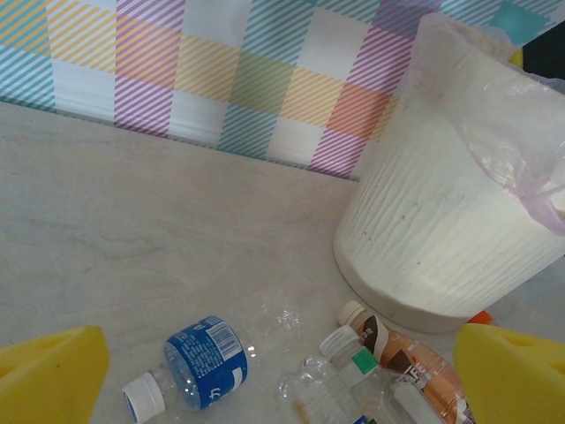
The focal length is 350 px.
**Question:** The bin @ 441,230 closer than the blue-labelled bottle @ 199,362?
a) Yes
b) No
**Answer:** b

**Question:** delta depth the brown-labelled bottle @ 397,349 vs the pinkish liner @ 530,177?
a) 116 mm
b) 81 mm
**Answer:** b

**Question:** depth from camera for the point at 437,170
a) 189 mm
b) 322 mm
**Answer:** b

**Question:** What's the camera's distance to the point at 262,85?
a) 554 mm
b) 257 mm
**Answer:** a

